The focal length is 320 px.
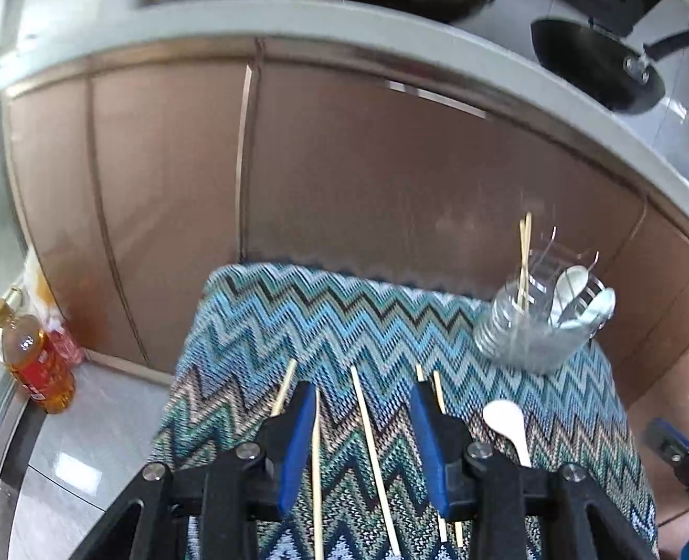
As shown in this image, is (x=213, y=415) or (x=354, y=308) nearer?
(x=213, y=415)

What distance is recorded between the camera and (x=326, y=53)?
0.272 meters

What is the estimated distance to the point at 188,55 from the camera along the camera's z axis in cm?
26.8

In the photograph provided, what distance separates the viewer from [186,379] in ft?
0.882

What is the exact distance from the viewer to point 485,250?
16.21 inches

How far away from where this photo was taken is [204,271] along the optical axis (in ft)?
1.530

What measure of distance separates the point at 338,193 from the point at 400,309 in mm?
167

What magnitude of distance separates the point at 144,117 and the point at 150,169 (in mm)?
76

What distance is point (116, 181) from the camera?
0.371 metres

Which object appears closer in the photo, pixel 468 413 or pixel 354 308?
pixel 468 413

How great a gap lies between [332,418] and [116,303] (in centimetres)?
52.0

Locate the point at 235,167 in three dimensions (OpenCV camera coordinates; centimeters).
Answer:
(-13.3, -13.8, 36.2)

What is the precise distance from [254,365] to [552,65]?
2.409ft

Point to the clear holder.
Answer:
[542,327]

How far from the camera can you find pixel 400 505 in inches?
8.77

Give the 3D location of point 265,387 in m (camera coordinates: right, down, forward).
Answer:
(-0.078, 0.103, 0.293)

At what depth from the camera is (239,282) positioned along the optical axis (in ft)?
1.287

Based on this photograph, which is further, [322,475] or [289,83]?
[289,83]
